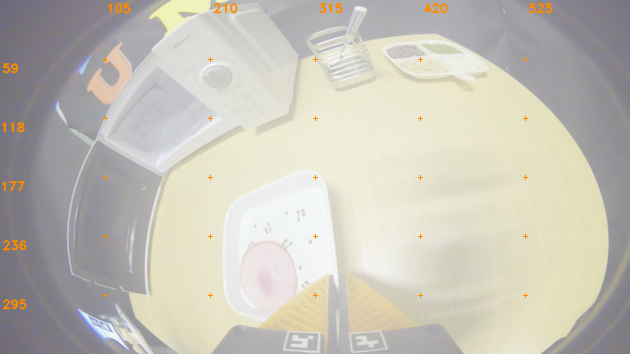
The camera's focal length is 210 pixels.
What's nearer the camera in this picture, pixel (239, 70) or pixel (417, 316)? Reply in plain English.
Comparing how far pixel (239, 70) and pixel (417, 316) are from the camera, the nearer is pixel (417, 316).
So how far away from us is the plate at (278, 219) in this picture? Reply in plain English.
The distance from the camera to the plate at (278, 219) is 0.202 m.
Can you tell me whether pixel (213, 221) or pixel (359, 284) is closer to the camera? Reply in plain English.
Comparing how far pixel (213, 221) and pixel (359, 284) are from the camera, the nearer is pixel (359, 284).
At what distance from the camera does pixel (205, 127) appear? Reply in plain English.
The photo places pixel (205, 127) at a depth of 0.327 m.
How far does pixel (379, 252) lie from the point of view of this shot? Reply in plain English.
The range from the camera to pixel (379, 252) is 0.154 m.
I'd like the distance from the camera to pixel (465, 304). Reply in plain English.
The camera is separated from pixel (465, 304) by 0.097 m.
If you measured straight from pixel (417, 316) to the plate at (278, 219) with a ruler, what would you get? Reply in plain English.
The plate at (278, 219) lies at a distance from pixel (417, 316) of about 0.170 m.
